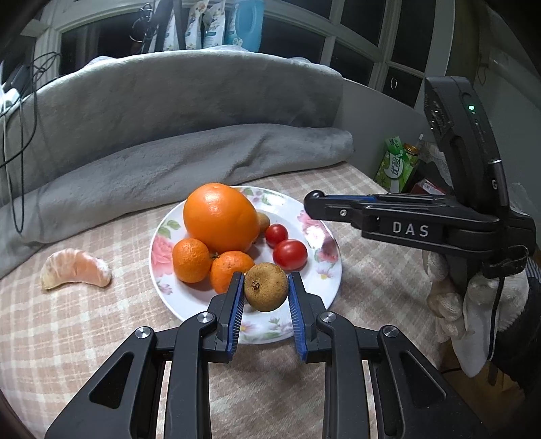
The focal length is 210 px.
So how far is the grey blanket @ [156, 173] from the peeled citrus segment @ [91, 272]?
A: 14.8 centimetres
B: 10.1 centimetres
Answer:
A
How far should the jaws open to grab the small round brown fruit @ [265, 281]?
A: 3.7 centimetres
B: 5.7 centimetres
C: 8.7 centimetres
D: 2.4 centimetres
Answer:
D
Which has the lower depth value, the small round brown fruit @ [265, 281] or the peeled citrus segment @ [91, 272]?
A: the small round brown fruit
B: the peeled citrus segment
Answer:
A
